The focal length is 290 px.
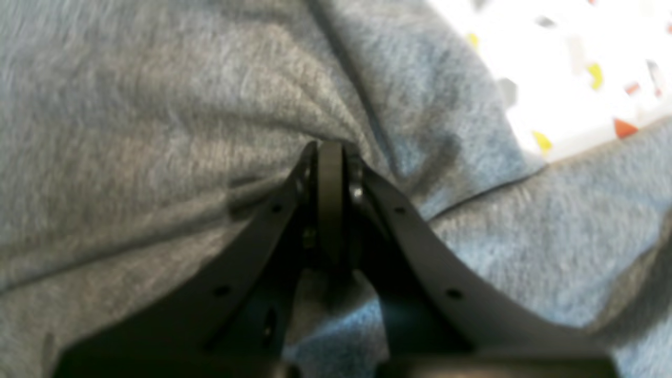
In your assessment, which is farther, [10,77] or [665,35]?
[665,35]

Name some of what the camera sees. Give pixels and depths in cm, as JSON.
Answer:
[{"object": "t-shirt", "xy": [158, 105], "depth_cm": 10.7}]

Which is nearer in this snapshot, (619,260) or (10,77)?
(10,77)

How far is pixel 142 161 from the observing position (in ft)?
0.351

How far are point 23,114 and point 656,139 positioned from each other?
25.3 centimetres

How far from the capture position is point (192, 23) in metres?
0.107

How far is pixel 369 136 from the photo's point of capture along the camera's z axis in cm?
11.0

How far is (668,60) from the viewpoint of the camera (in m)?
0.123

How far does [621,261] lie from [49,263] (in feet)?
0.764

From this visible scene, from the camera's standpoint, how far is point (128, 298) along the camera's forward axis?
0.345ft

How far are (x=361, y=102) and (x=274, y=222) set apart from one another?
5.8 cm

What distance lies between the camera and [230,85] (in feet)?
0.357

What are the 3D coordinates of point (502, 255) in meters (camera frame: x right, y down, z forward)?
(0.069, 0.028, 0.119)

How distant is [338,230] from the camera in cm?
9.3

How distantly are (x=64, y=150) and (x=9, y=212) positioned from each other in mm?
30

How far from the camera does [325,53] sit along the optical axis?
4.41 inches

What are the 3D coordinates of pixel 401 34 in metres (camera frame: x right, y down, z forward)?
(0.025, -0.059, 0.110)
